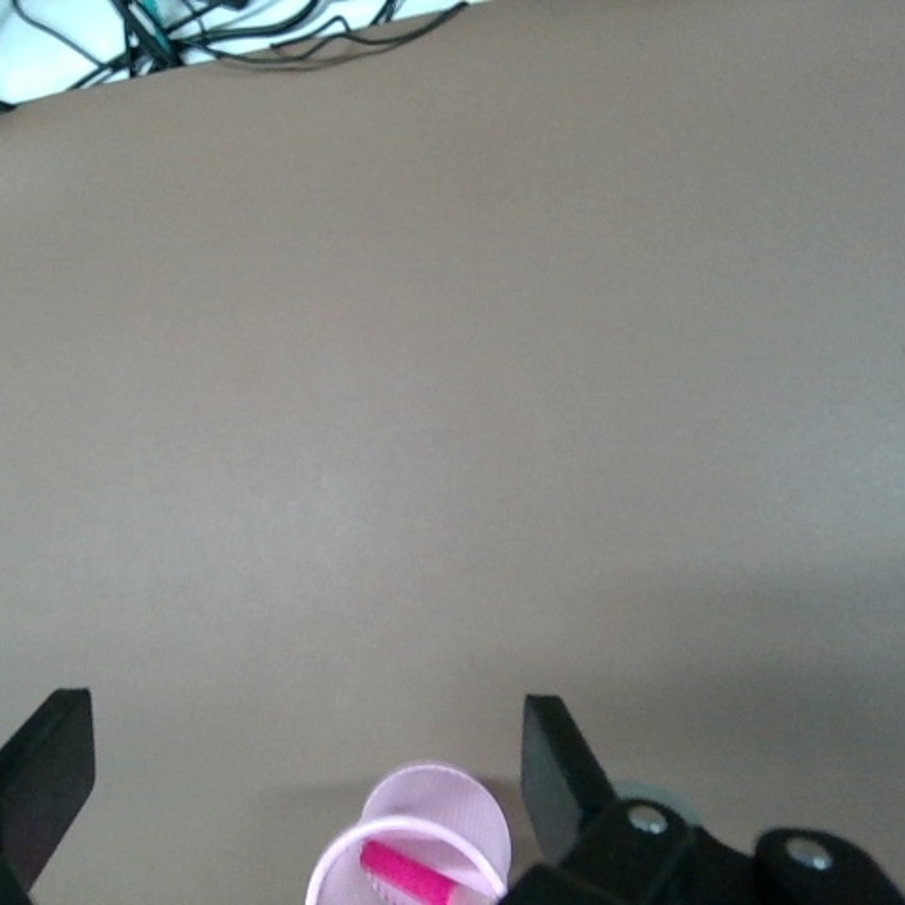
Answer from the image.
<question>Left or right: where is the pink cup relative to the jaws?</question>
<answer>Right</answer>
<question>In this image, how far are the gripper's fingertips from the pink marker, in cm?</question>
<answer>22.3 cm</answer>
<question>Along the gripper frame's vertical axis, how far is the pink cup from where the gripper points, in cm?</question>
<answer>Down 11.4 cm</answer>
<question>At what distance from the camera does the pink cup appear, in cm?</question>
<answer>33.5 cm</answer>
